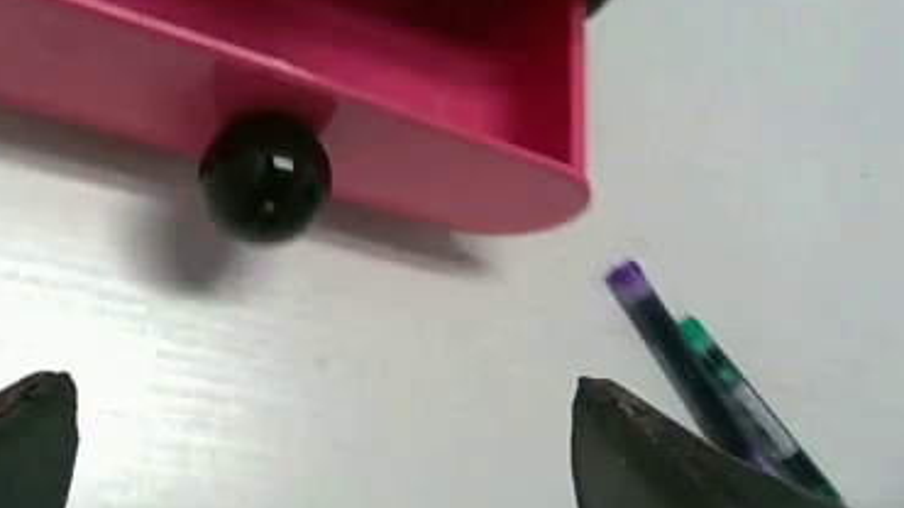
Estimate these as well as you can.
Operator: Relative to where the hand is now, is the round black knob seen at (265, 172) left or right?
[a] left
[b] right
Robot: a
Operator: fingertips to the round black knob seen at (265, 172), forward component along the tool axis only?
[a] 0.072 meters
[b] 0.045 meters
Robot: a
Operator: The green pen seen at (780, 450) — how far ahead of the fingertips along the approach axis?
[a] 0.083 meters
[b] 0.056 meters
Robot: a
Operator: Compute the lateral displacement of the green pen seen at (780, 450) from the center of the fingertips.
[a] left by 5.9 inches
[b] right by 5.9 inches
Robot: b
